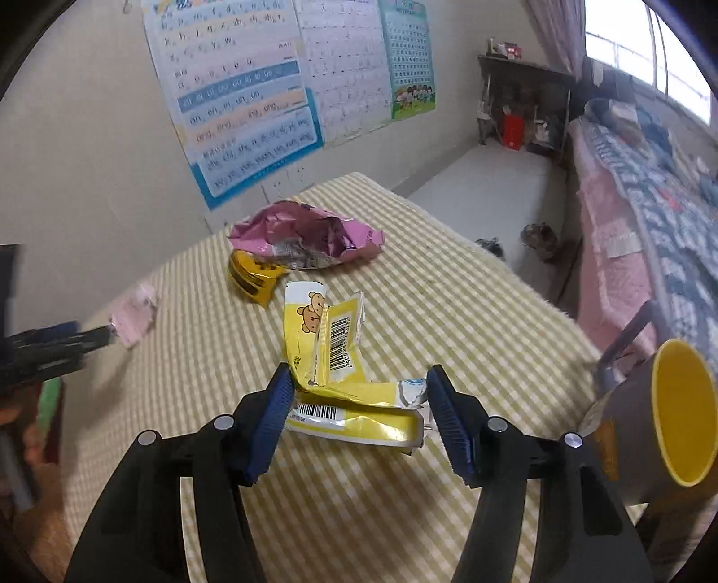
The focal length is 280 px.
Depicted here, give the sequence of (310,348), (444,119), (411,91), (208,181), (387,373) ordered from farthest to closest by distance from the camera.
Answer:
(444,119), (411,91), (208,181), (387,373), (310,348)

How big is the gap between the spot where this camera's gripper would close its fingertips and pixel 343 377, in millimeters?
9

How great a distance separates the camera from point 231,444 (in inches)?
2.66

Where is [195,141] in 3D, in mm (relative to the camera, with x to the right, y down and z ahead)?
(-356, -351, 445)

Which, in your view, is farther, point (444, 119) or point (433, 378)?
point (444, 119)

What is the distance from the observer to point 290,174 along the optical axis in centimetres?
69.3

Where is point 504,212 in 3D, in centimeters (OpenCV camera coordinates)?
(65.8, -41.2, 107.7)

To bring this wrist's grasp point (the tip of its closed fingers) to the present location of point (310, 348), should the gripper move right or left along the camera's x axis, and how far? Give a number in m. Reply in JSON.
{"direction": "left", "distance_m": 0.024}

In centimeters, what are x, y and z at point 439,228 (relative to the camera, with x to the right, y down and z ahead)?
(8.8, -8.3, 28.7)

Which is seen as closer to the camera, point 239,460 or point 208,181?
point 239,460

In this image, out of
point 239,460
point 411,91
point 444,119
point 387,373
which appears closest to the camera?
point 239,460

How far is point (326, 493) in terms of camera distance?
138mm

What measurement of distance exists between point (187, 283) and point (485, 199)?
1.282 meters

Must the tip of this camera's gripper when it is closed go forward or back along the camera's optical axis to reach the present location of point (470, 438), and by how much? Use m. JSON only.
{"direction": "back", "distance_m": 0.060}

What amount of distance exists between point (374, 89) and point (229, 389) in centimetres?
101.5

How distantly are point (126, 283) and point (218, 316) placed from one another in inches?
16.88

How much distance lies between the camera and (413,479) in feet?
0.451

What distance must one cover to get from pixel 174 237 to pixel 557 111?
240.3 centimetres

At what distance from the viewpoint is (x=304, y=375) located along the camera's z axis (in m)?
0.120

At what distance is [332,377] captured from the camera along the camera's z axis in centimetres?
12.9

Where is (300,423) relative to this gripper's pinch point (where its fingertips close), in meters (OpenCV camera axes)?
(-0.028, 0.018, -0.014)

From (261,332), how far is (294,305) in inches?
4.11

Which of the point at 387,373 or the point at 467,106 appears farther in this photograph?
the point at 467,106

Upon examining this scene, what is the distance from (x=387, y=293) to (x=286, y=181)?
61.2 cm

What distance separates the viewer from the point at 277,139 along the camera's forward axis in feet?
1.986

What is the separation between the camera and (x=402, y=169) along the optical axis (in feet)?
3.631

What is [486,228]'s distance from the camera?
101.4 centimetres
